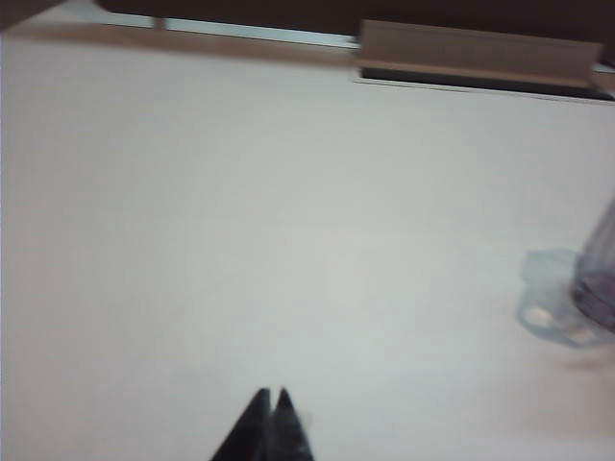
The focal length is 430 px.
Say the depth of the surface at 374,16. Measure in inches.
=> About 26.5 in.
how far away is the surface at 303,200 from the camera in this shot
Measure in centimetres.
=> About 36.5 cm.
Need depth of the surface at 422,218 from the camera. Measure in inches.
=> About 14.1 in.
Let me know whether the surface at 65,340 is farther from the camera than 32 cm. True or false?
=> False.
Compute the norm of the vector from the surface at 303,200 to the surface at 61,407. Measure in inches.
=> About 8.7 in.
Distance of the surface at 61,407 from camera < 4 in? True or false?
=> False.
